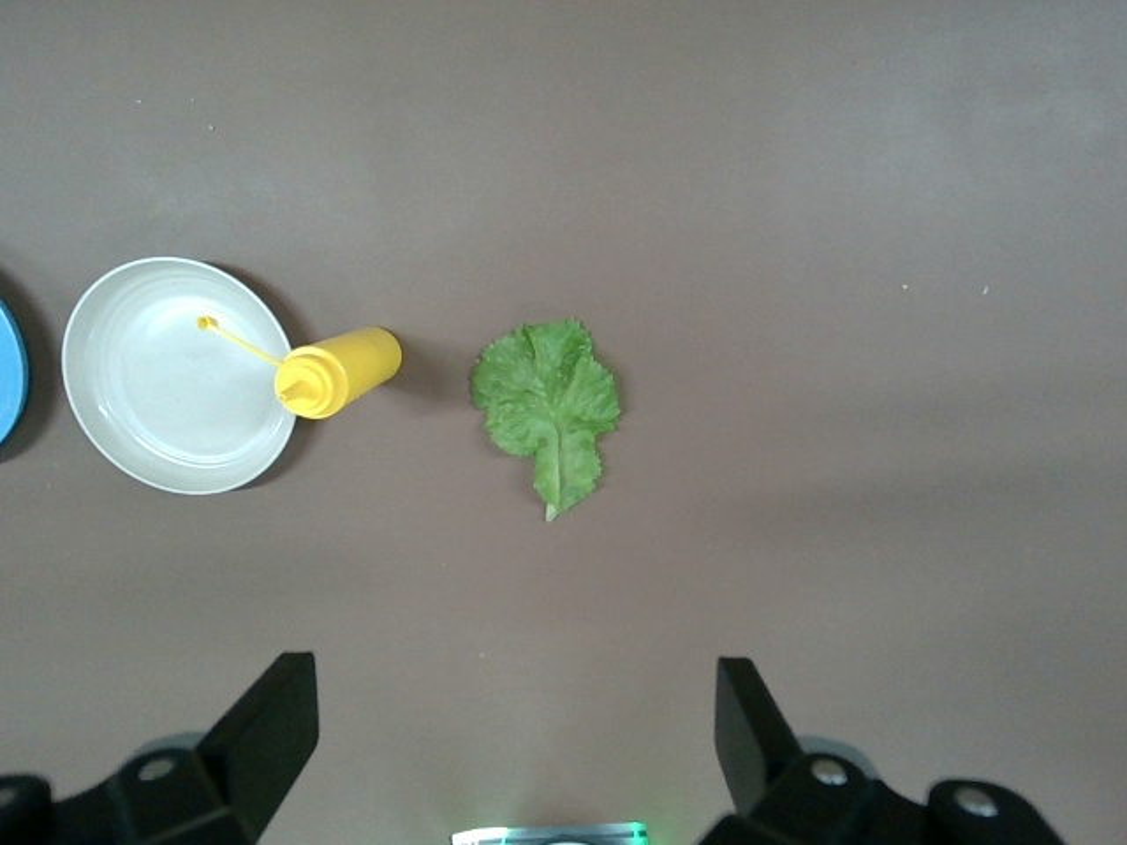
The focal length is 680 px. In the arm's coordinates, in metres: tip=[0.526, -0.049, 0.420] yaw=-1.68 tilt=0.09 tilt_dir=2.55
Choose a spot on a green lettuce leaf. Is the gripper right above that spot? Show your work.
Green lettuce leaf: at (541, 388)
Spot straight below the gripper: (570, 401)
Offset right in the image: about -0.024 m
Offset up in the image: about 0.010 m
Image right, in the arm's axes = (cos(yaw), sin(yaw)) = (cos(-1.68), sin(-1.68)) = (-0.109, -0.994)
Image up, in the arm's axes = (-sin(yaw), cos(yaw)) = (0.994, -0.109)
Move = offset right * image right + offset up * image up = -0.024 * (-0.109, -0.994) + 0.010 * (0.994, -0.109) = (0.013, 0.023) m
New position = tip + move = (0.526, -0.049) + (0.013, 0.023) = (0.539, -0.026) m
Length of the move = sqrt(0.013^2 + 0.023^2) = 0.026 m
Lined up (within 0.02 m)? 0.026 >= 0.02, so no
